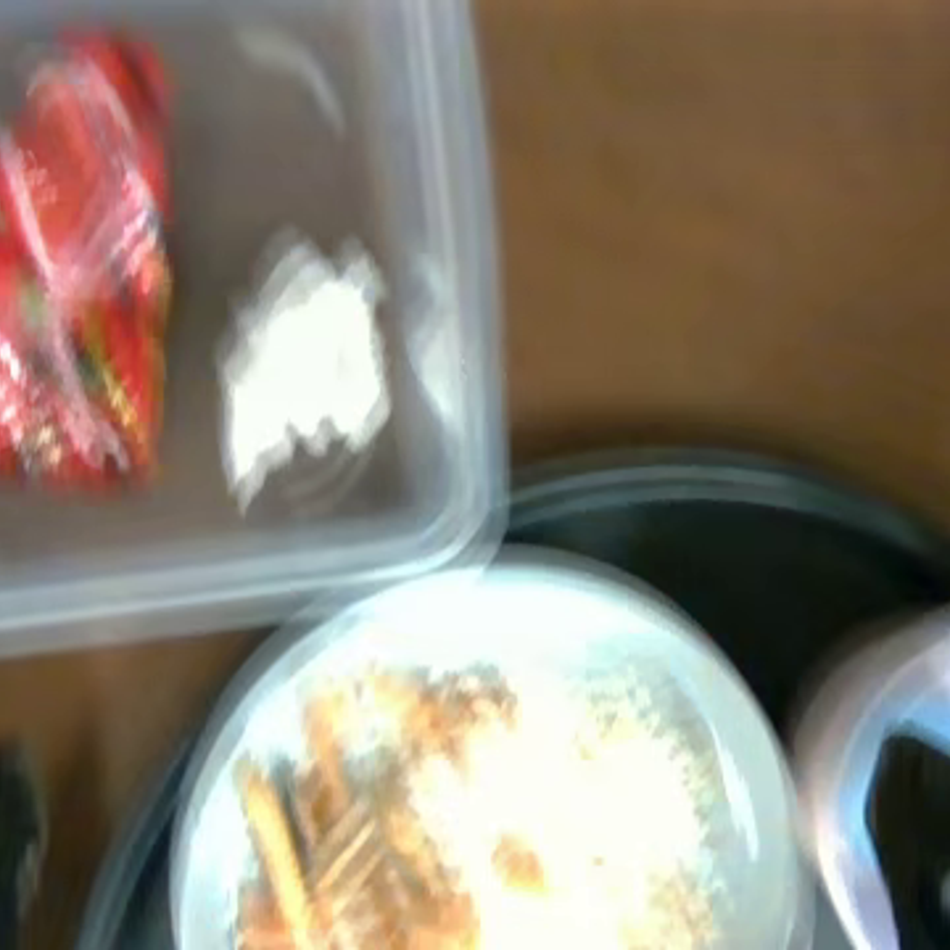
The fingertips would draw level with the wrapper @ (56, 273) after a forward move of 7 inches.
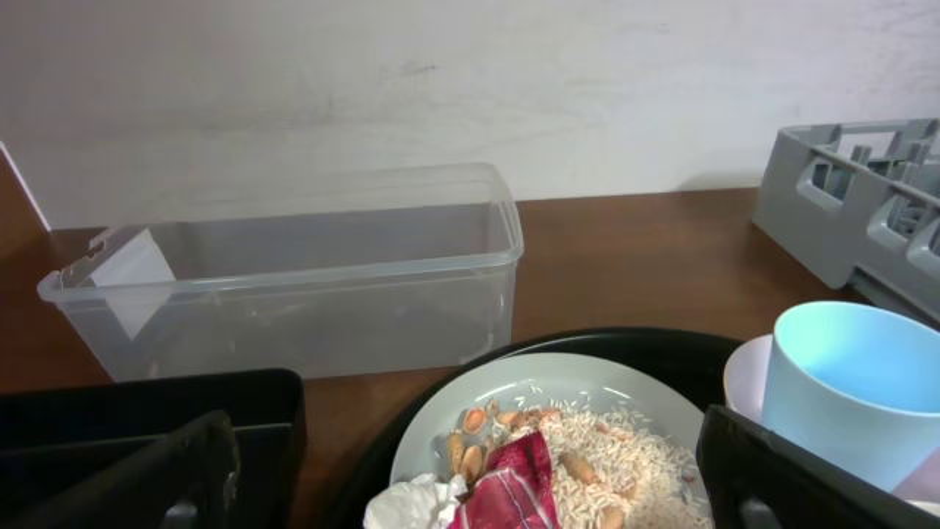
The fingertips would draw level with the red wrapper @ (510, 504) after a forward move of 3 inches.
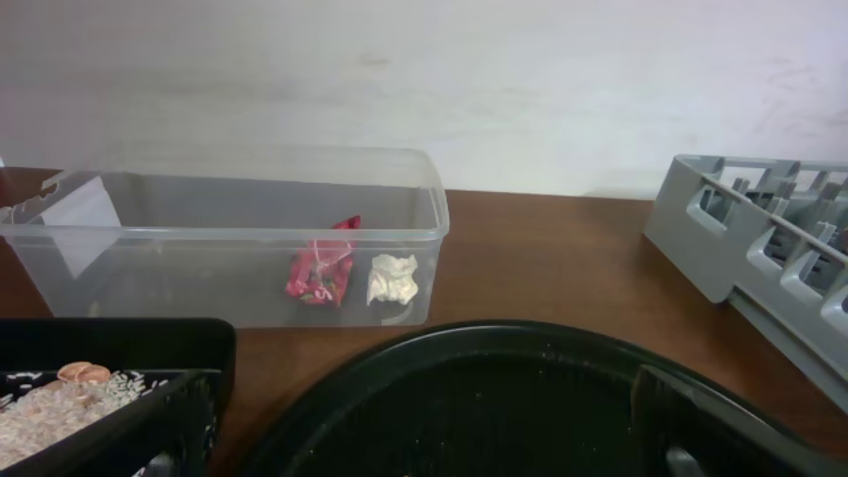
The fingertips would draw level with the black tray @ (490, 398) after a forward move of 6 inches.
